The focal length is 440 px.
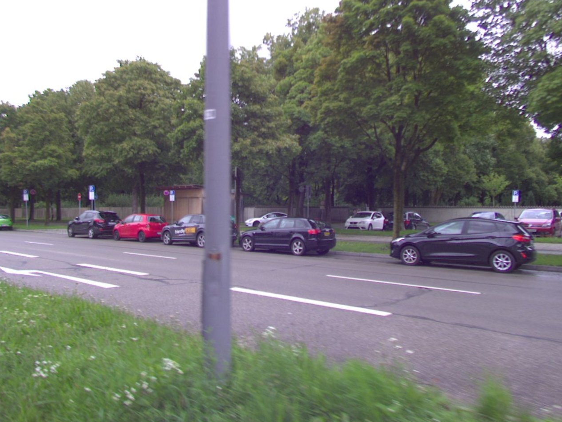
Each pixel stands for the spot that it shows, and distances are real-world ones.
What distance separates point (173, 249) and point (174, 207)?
88.3 feet

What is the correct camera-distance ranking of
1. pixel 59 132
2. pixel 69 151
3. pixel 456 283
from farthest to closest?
1. pixel 69 151
2. pixel 59 132
3. pixel 456 283

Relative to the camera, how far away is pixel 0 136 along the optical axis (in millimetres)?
44470

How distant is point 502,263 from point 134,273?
377 inches

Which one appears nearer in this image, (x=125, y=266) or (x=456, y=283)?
(x=456, y=283)

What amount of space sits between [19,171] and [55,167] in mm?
3932

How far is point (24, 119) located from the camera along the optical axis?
4519 cm

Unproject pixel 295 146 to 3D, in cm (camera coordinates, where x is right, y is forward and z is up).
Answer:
(68, 2093, 297)

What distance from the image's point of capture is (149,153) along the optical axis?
996 inches

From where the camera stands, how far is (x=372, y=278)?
35.2 ft

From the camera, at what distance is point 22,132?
141ft

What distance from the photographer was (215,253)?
58.5 ft

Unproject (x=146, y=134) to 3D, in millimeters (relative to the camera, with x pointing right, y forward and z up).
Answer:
(-9065, 29443, 4998)

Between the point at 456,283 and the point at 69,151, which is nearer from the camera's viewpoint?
the point at 456,283

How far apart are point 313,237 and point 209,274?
6024 millimetres

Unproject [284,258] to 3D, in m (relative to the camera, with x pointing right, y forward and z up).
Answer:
(0.11, 16.14, -1.65)

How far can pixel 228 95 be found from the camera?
2815 millimetres

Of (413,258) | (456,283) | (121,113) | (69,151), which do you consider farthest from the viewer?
(69,151)

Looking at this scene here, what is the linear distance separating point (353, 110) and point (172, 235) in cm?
1040

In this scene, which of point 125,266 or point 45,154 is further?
point 45,154

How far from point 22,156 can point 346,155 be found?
93.6 feet

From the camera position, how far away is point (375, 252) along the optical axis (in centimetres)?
1736

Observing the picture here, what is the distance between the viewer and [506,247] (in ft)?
39.5
